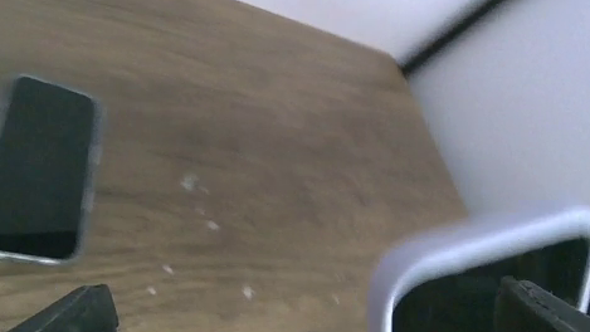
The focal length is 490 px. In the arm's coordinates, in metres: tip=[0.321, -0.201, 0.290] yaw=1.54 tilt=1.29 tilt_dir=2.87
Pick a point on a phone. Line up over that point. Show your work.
Phone: at (33, 208)
Where the gripper would land: below the picture
Error right in the picture ≈ -0.024 m
Error up in the picture ≈ 0.160 m
Picture right, in the arm's axes = (cos(yaw), sin(yaw)) = (cos(1.54), sin(1.54)) = (0.031, 1.000)
Picture up, in the arm's axes = (-sin(yaw), cos(yaw)) = (-1.000, 0.031)
Move = error right × picture right + error up × picture up = -0.024 × (0.031, 1.000) + 0.160 × (-1.000, 0.031) = (-0.161, -0.019) m
Goal = tip + move = (0.321, -0.201) + (-0.161, -0.019) = (0.160, -0.220) m
Length of the move = √((-0.161)² + (-0.019)²) = 0.162 m
Already lined up (within 0.02 m)? 0.162 ≥ 0.02, so no
